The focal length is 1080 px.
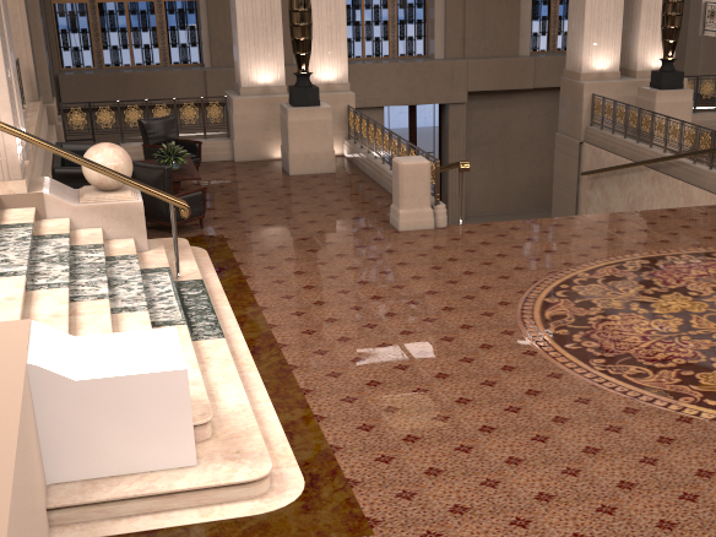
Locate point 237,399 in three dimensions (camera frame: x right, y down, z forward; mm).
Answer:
(-887, 957, 7932)

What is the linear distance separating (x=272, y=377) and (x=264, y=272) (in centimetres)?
300

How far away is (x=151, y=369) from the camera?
22.0 feet

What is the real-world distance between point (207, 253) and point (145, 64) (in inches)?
512

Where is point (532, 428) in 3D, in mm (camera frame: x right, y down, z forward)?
(1255, 1142, 7646)

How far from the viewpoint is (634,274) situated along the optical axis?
11306 millimetres

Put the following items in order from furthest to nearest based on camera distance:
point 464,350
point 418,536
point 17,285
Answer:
1. point 464,350
2. point 17,285
3. point 418,536

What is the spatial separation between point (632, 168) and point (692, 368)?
889 cm

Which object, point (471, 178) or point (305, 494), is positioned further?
point (471, 178)

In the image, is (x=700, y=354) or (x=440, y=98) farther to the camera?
(x=440, y=98)

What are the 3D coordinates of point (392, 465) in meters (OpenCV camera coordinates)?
(0.23, 1.31, 7.14)

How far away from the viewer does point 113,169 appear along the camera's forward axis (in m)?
11.3

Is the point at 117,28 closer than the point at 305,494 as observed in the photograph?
No

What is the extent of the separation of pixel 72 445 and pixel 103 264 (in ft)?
11.3

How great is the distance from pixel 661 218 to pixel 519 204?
13.4m

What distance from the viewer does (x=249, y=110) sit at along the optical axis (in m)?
17.5

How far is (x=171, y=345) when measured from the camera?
7.13m

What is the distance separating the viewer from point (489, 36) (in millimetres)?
25285

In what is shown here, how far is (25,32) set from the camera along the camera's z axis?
632 inches

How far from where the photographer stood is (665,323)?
9.80m

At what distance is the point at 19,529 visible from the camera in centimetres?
494

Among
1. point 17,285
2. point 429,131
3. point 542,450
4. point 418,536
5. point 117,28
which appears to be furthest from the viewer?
point 429,131

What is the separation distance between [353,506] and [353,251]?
5969mm
